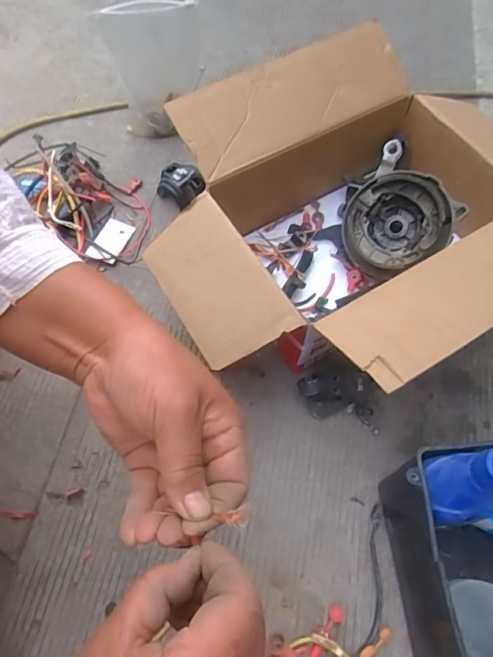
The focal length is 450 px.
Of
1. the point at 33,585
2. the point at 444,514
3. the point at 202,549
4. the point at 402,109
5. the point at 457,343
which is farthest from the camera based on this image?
the point at 402,109

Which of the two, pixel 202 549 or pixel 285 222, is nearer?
pixel 202 549

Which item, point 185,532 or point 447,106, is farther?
point 447,106

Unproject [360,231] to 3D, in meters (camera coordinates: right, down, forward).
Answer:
(0.141, -0.120, 0.566)

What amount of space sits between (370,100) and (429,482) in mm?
490

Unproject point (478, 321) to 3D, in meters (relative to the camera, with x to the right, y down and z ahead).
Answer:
(0.205, -0.006, 0.402)

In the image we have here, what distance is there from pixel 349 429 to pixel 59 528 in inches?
13.05

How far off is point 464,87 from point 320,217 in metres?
0.441

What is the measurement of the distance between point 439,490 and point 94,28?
0.998 metres

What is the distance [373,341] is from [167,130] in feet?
1.702

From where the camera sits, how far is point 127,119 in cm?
75.3

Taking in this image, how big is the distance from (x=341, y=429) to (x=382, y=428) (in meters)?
0.048

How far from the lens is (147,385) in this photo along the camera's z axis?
22.8cm

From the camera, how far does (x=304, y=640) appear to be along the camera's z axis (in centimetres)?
41.2

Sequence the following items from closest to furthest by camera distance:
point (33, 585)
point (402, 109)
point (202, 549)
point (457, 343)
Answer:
1. point (202, 549)
2. point (457, 343)
3. point (33, 585)
4. point (402, 109)

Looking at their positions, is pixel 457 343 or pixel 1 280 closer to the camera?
pixel 1 280

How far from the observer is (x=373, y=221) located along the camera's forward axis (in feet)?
1.931

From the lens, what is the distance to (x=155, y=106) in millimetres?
745

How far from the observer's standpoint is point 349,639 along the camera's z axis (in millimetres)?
418

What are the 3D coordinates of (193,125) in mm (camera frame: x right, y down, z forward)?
(-60, -229, 519)

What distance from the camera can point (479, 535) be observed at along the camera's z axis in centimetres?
45.7

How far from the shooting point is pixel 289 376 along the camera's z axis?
0.541 meters

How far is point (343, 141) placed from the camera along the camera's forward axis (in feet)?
1.991
